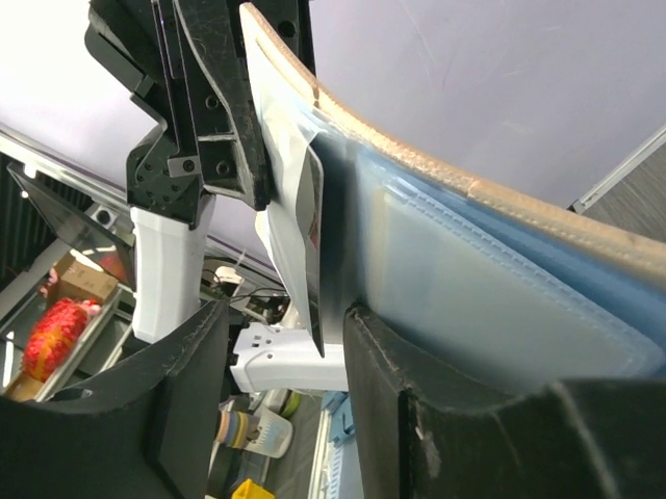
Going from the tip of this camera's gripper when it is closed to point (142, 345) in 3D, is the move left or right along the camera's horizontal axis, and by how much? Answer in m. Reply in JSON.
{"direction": "left", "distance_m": 0.176}

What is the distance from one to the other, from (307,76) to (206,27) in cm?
8.6

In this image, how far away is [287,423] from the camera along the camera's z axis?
3625 mm

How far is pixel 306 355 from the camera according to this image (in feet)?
1.47

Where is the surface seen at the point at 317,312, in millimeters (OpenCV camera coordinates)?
(-6, 22, 155)

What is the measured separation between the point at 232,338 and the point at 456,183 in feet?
1.35

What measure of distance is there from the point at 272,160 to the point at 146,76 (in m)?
0.19

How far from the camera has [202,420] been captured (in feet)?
0.32

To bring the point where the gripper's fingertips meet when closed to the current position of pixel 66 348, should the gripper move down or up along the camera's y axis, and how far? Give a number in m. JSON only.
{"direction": "down", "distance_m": 0.798}

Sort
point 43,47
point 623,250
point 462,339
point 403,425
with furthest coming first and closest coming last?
point 43,47 → point 462,339 → point 623,250 → point 403,425

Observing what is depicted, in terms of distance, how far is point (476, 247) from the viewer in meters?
0.10

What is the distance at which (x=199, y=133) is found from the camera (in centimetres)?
20.2

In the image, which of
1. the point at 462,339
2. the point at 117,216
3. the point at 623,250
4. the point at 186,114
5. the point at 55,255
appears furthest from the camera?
the point at 55,255

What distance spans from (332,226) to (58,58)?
2.231 feet

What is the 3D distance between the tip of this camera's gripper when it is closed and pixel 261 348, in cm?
32.7

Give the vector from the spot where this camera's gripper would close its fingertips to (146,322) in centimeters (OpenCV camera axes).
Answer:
(-16.9, 5.3, 28.2)

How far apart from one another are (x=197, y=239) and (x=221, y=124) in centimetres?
18.5

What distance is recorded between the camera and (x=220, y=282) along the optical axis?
2.595 feet

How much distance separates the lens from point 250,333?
1.582ft

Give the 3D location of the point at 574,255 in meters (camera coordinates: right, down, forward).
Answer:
(0.048, 0.001, 0.094)

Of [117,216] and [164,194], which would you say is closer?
[164,194]

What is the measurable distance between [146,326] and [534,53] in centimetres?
54.7

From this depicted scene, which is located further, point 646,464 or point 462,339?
point 462,339

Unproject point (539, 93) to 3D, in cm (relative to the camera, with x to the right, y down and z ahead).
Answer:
(25.8, -19.8, 59.3)

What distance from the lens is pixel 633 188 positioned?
0.53 metres

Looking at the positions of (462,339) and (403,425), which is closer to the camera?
(403,425)

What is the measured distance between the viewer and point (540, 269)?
3.91 inches
